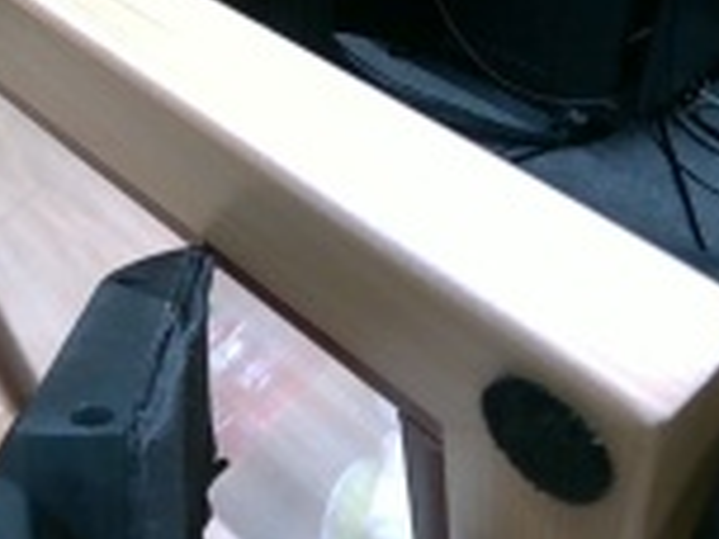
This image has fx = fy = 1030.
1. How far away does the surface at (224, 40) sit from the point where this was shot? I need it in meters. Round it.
About 0.09 m.
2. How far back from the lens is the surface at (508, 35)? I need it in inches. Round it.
Roughly 66 in from the viewpoint.
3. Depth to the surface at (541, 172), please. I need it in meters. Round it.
About 1.73 m.
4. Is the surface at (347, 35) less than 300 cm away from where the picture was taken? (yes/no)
Yes
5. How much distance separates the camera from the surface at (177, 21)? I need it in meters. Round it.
I'd say 0.10 m.
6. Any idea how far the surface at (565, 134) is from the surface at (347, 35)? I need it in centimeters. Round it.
About 41 cm apart.
